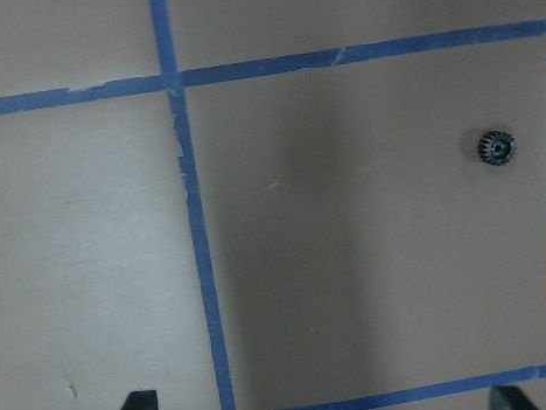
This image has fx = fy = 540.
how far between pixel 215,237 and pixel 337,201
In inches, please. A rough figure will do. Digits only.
3
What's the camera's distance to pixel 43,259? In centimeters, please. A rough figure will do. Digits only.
36
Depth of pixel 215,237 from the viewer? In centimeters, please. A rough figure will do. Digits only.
36
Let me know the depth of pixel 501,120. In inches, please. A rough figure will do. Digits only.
14
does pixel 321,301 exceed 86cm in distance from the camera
no
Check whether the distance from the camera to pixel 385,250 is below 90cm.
yes
